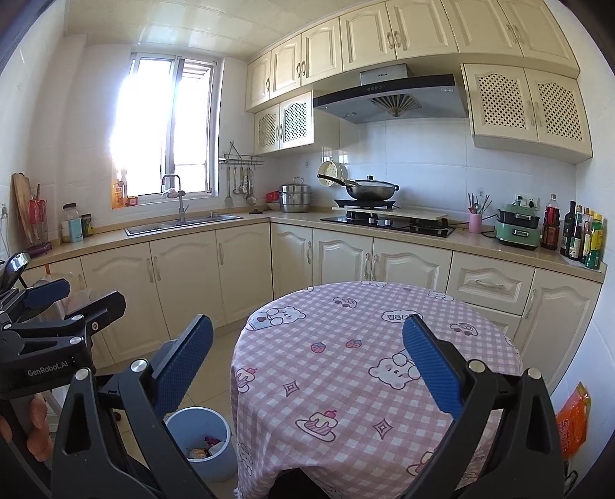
Please tell me the depth of the spot at pixel (371,336) as seen from the camera. Report lengths in m. Reply in plain English. -> Looks like 0.43 m.
Please tell me the depth of the spot at pixel (369,173) as seen from the camera. Report lengths in m. Reply in plain English. -> Looks like 1.69 m.
Please tell me the depth of the spot at pixel (138,118) as seen from the camera. Report lengths in m. Reply in plain English. -> Looks like 1.36 m.
Please tell me the depth of the spot at pixel (483,195) as seen from the camera. Report lengths in m. Reply in plain English. -> Looks like 1.15 m.
Please tell me the depth of the spot at pixel (254,237) as seen from the camera. Report lengths in m. Reply in plain English. -> Looks like 1.61 m.
Please tell me the depth of the spot at pixel (312,93) as seen from the camera. Report lengths in m. Reply in plain English. -> Looks like 1.52 m.
What's the depth to the spot at pixel (471,367)? Report lengths in m. Reply in plain English. -> It's about 0.07 m away.
